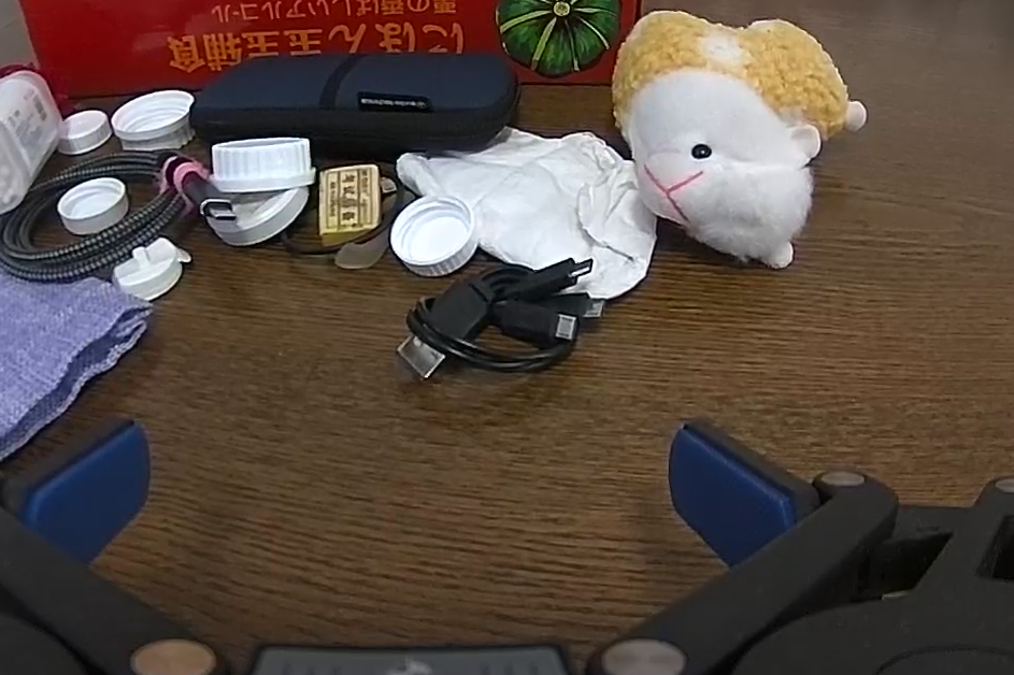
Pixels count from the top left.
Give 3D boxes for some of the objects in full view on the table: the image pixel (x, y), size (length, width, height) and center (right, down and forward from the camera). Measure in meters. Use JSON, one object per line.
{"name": "black USB cable", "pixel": [537, 310], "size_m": [0.059, 0.030, 0.017], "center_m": [-0.003, -0.004, 0.243]}

